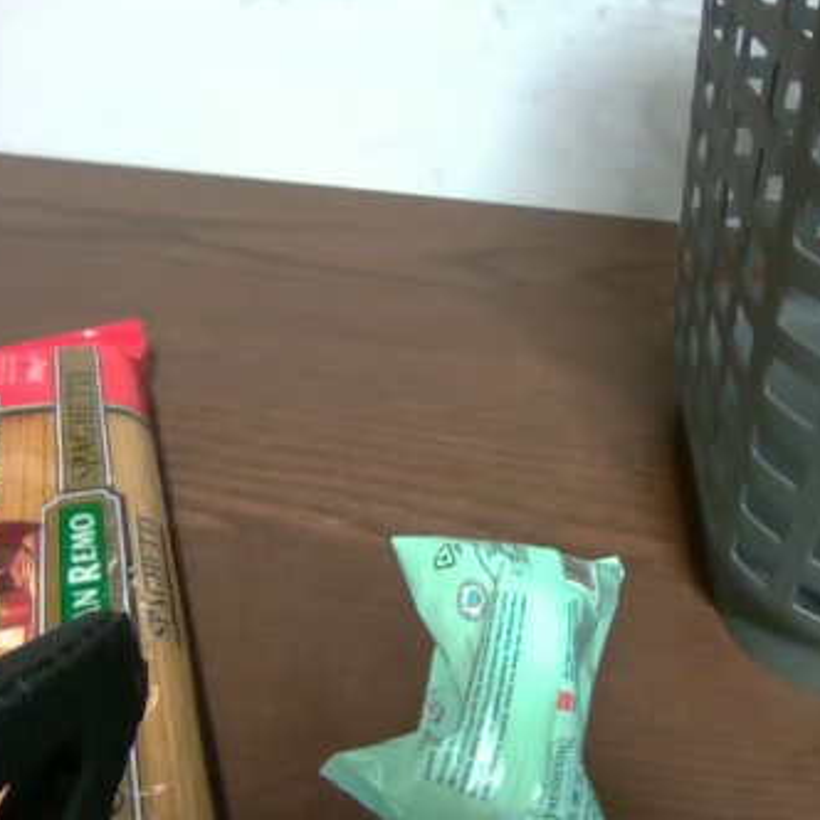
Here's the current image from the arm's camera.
Along the approach direction, how far must the gripper still advance to reach the orange pasta packet at (30,537)? -> Around 13.9cm
On which side, left or right, of the fingers is the orange pasta packet at (30,537)? -> Left
Determine the axial distance between the fingertips and the green packet at (519,601). -> Around 11.7cm
